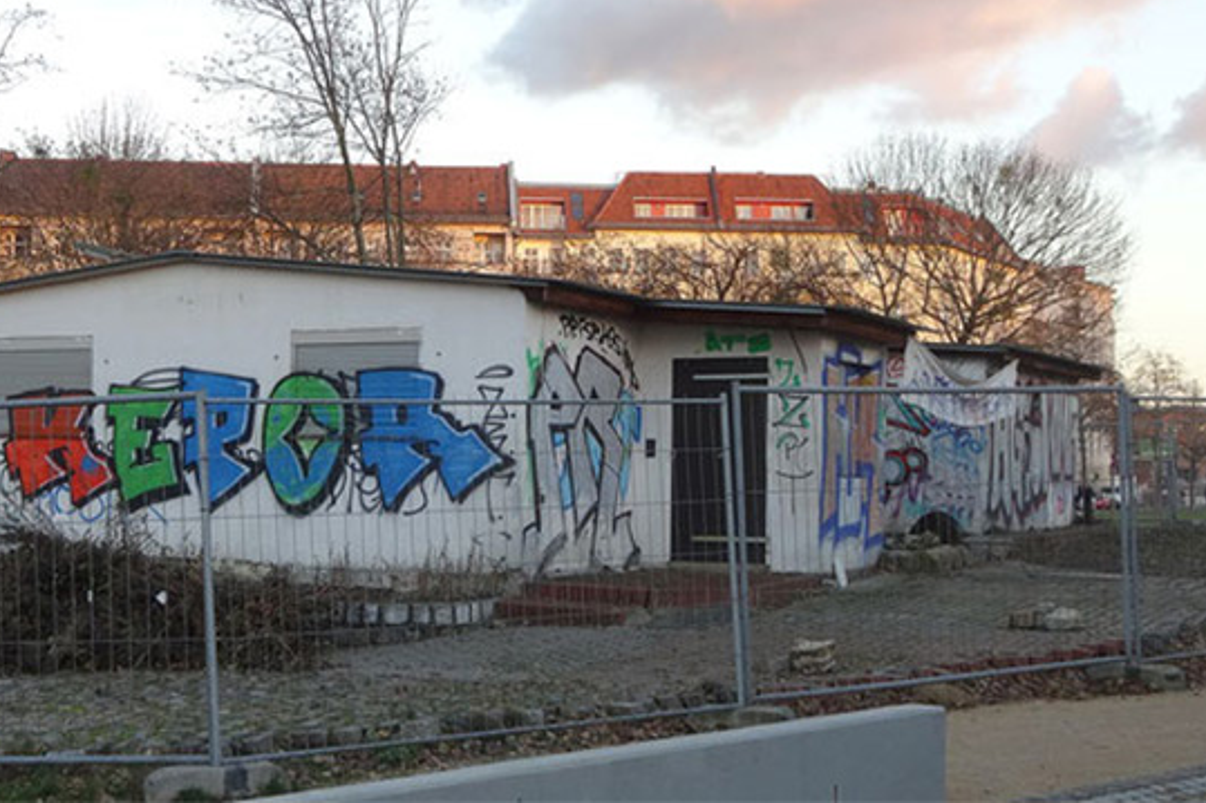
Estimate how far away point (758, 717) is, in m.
9.070
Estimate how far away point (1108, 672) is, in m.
11.414
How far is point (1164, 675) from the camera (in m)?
11.352
